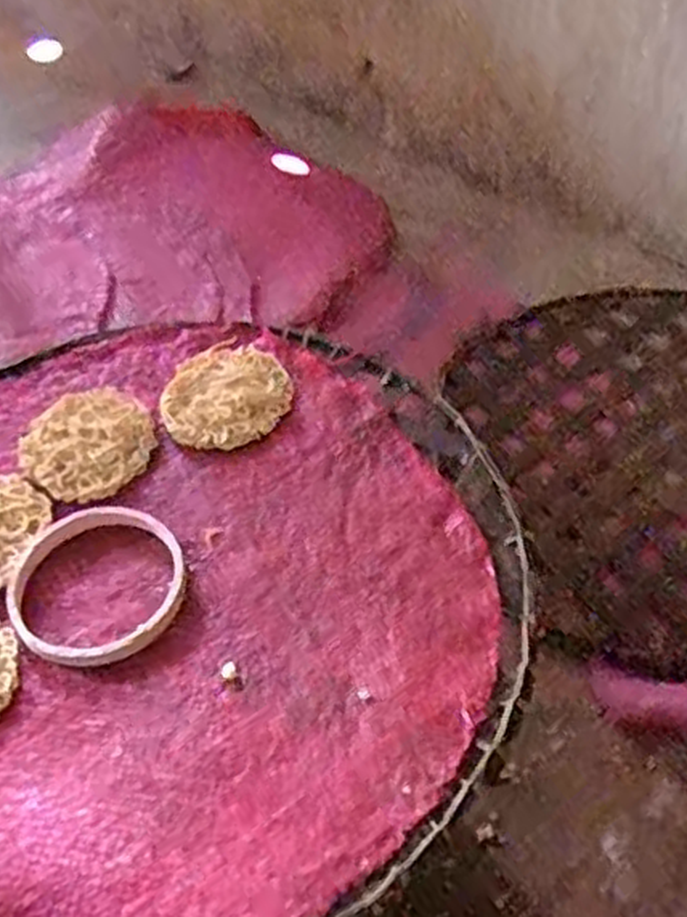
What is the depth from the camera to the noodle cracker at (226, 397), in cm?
54.9
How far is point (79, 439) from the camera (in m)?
0.524
